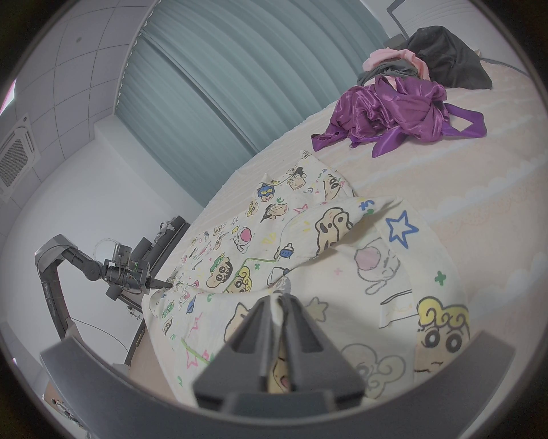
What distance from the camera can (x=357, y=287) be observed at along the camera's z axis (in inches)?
3.79

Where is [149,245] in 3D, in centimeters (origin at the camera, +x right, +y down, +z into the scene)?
(-179.8, 37.6, 173.1)

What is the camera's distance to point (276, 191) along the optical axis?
319 millimetres

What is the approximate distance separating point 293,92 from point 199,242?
143.8cm

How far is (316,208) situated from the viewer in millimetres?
154

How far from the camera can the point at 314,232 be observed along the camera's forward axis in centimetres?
13.9

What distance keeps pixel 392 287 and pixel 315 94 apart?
1.539 m

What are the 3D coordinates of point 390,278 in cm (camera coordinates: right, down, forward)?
(8.1, 4.0, 8.1)

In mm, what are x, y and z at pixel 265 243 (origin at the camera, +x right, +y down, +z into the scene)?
(-11, 33, 209)

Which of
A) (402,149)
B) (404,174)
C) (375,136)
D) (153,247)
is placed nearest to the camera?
(404,174)

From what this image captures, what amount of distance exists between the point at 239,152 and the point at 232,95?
643mm

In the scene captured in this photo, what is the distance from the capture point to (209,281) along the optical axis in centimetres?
21.5

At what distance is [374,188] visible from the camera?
0.144 metres

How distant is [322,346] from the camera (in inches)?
1.84

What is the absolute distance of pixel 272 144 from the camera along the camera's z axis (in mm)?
1078

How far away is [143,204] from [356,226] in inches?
109.33

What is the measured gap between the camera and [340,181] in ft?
0.557

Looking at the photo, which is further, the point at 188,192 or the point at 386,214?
the point at 188,192

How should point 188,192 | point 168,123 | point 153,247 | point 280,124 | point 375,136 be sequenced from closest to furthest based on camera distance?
point 375,136 < point 280,124 < point 168,123 < point 153,247 < point 188,192

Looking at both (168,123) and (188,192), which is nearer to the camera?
(168,123)

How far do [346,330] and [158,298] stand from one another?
49.0 cm

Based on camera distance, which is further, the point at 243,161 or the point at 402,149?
the point at 243,161

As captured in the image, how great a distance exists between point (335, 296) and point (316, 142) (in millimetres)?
341
